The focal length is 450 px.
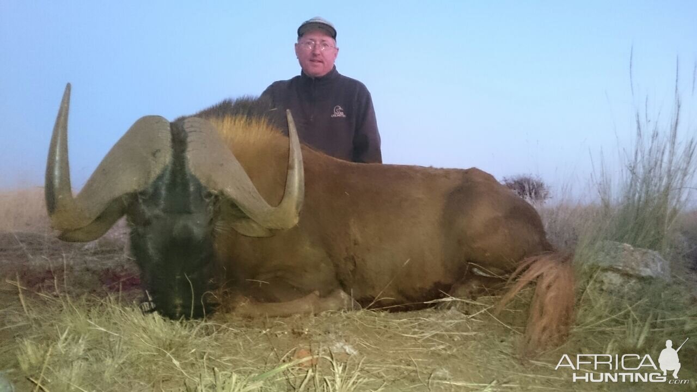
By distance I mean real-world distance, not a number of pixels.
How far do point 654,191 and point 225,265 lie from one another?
365cm

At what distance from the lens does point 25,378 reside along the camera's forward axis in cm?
204

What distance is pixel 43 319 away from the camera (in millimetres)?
2863

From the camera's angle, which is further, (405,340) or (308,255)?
(308,255)

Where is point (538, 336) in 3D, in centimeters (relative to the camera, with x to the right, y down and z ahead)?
(106, 79, 253)

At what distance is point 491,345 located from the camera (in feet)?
8.37

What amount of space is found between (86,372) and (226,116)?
7.04ft

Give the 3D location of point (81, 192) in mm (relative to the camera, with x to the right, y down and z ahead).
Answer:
(-1544, -20, 2615)

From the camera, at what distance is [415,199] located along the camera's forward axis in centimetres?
361

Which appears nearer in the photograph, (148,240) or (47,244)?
(148,240)

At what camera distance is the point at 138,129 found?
2.86m

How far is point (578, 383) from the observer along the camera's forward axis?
7.26 ft

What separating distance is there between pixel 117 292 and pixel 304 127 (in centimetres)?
247

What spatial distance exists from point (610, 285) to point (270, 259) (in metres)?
2.34

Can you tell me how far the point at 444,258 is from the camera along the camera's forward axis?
349 centimetres

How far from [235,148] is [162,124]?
616 mm

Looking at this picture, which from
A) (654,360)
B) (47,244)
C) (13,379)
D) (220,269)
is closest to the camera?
(13,379)

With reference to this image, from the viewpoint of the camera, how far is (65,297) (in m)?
3.35

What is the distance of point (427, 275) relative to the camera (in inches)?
137

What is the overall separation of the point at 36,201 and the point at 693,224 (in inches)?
279

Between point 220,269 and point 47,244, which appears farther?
point 47,244

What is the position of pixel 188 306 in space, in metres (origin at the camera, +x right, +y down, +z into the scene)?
(-0.93, 0.64, 2.62)

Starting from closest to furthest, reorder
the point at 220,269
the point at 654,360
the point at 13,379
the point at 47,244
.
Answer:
the point at 13,379
the point at 654,360
the point at 220,269
the point at 47,244
